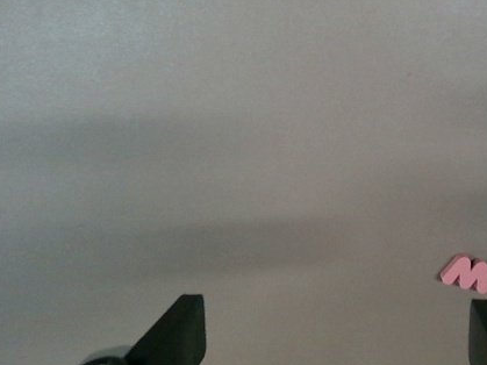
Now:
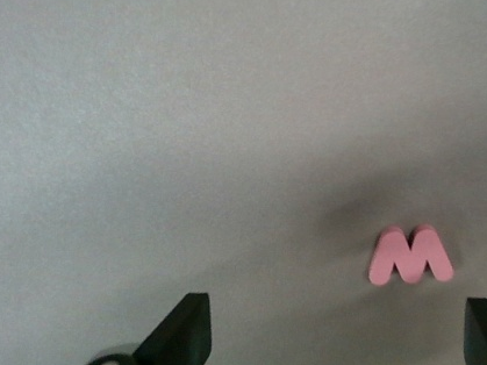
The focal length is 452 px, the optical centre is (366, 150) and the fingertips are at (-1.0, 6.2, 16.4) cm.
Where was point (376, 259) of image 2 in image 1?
[447, 269]
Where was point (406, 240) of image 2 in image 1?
[470, 263]
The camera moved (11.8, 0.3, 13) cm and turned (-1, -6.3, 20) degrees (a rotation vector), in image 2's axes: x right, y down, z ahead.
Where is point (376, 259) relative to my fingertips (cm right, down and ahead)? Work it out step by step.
Same point in image 1: (447, 269)
Lens distortion: small
Without the rotation = (447, 269) rotated by (1, 6.3, -20) degrees = (534, 220)
Shift in x = 534 - 376 = 158 px
Pixels from centre = 534 - 366 = 168 px
Depth = (focal length × move right - pixels from centre × move ahead) / shift = (452 × 11.8 - 168 × 13) / 158 = (5333.6 - 2184) / 158 = 3149.6 / 158 = 19.9 cm
Right of the camera = (x - centre x) × depth / focal length = (376 - 366) × 19.9 / 452 = 0.4 cm
Down from the camera = (y - centre y) × depth / focal length = (259 - 150) × 19.9 / 452 = 4.8 cm
Offset = (right, down, depth) - fingertips = (0.4, 4.8, 19.9) - (-1.0, 6.2, 16.4) = (1.4, -1.4, 3.5) cm
Would the fingertips close on that exact spot? no
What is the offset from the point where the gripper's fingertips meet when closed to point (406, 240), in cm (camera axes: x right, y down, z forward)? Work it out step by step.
Same point in image 1: (470, 263)
Lens distortion: small
Without the rotation = (470, 263) rotated by (1, 6.3, -20) degrees = (555, 206)
Shift in x = 555 - 406 = 149 px
Pixels from centre = 555 - 366 = 189 px
Depth = (focal length × move right - pixels from centre × move ahead) / shift = (452 × 11.8 - 189 × 13) / 149 = (5333.6 - 2457) / 149 = 2876.6 / 149 = 19.3 cm
Right of the camera = (x - centre x) × depth / focal length = (406 - 366) × 19.3 / 452 = 1.7 cm
Down from the camera = (y - centre y) × depth / focal length = (240 - 150) × 19.3 / 452 = 3.8 cm
Offset = (right, down, depth) - fingertips = (1.7, 3.8, 19.3) - (-1.0, 6.2, 16.4) = (2.7, -2.4, 2.9) cm
Would the fingertips close on that exact spot? no
